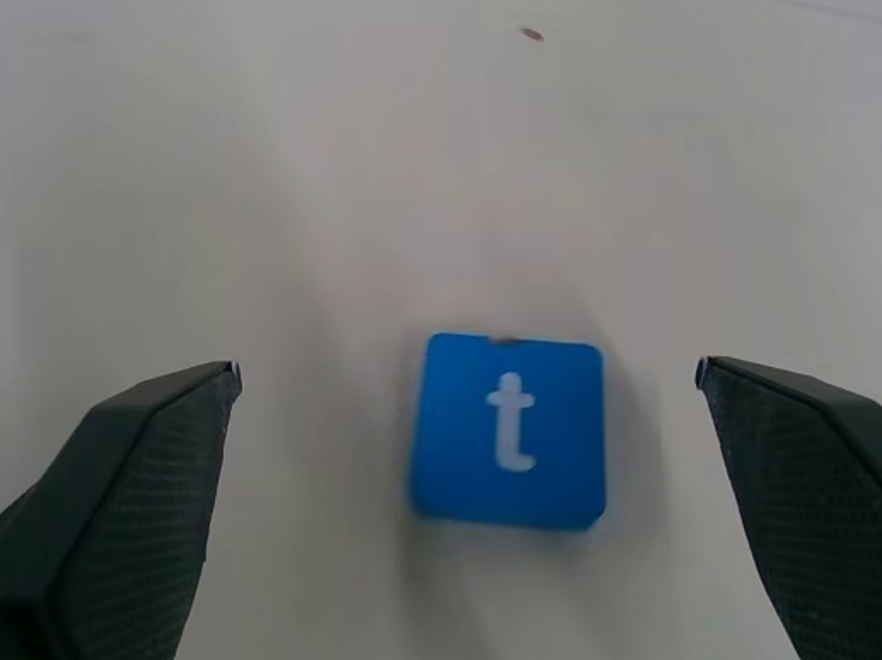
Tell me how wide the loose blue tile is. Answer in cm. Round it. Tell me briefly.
3 cm
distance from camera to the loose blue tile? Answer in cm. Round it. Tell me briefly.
That's 11 cm.
